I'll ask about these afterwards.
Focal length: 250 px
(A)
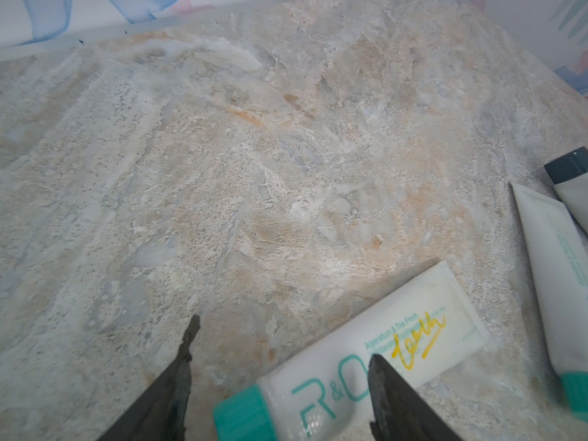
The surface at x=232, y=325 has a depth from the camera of 5 inches.
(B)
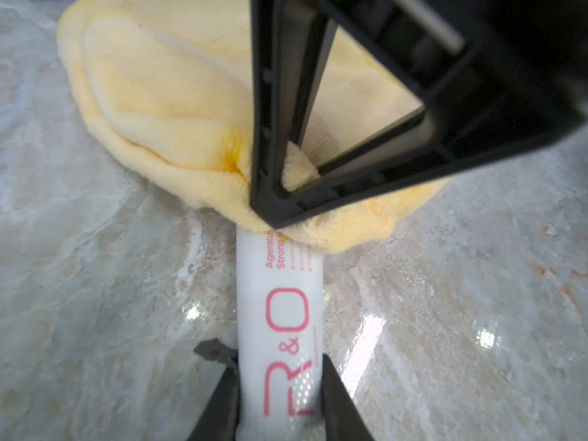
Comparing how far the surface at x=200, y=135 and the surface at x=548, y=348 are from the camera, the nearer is the surface at x=200, y=135.
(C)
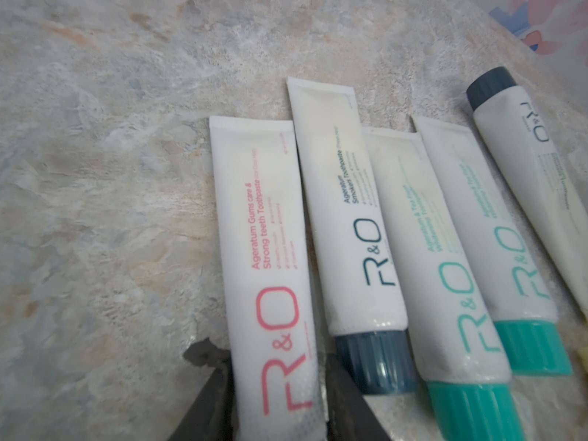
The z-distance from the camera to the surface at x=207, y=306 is 4 inches.
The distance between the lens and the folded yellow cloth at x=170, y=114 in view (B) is 4 inches.
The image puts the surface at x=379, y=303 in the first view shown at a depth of 5 inches.
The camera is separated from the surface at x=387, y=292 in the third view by 4 inches.
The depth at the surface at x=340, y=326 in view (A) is 5 inches.
